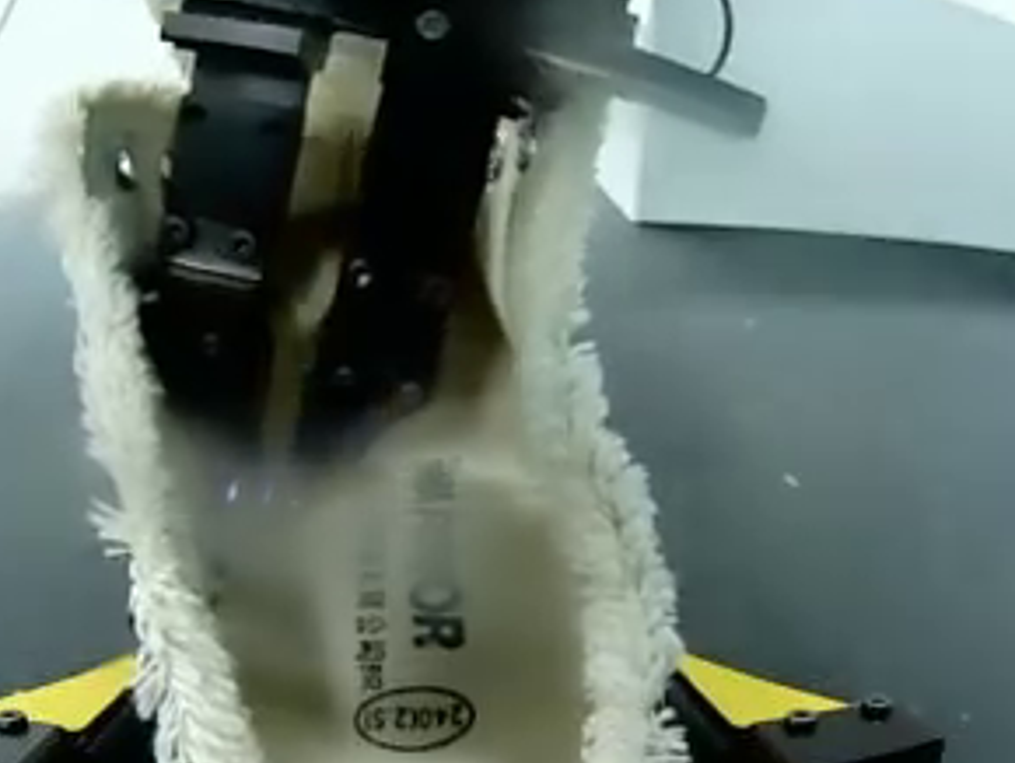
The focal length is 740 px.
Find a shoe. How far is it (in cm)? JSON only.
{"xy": [411, 733], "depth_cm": 9.7}
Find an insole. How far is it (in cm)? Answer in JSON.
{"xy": [418, 628], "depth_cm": 11.0}
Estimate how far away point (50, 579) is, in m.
0.151
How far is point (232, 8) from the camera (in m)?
0.098
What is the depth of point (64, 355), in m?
0.235
